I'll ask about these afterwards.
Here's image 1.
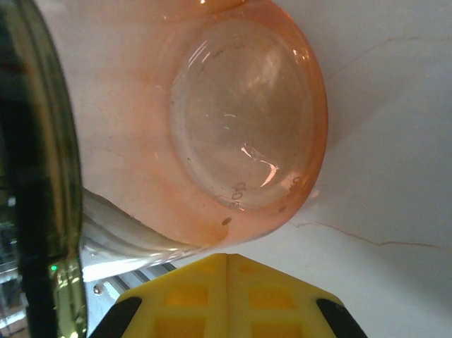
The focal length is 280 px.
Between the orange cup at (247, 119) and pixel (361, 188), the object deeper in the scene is the orange cup at (247, 119).
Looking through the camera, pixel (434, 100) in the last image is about 8.0 cm away.
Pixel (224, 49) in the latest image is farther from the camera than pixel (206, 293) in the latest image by 5.3 cm.
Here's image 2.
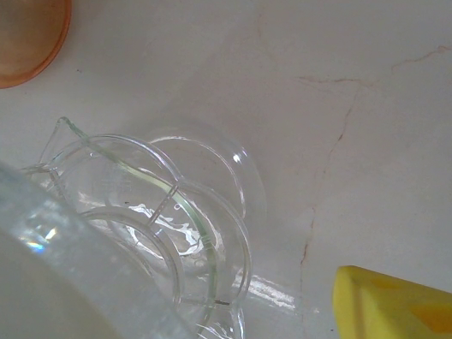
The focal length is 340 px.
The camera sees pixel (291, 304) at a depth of 22.4 cm.
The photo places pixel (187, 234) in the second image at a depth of 22.0 cm.
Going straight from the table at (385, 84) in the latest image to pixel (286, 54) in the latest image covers 6.2 cm.
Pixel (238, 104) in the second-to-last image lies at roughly 12.2 cm from the camera.
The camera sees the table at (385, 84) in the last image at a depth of 20.4 cm.
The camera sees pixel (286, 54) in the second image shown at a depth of 20.5 cm.
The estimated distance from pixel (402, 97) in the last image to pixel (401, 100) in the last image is 0.2 cm.
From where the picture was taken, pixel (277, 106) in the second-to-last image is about 11.1 cm away.
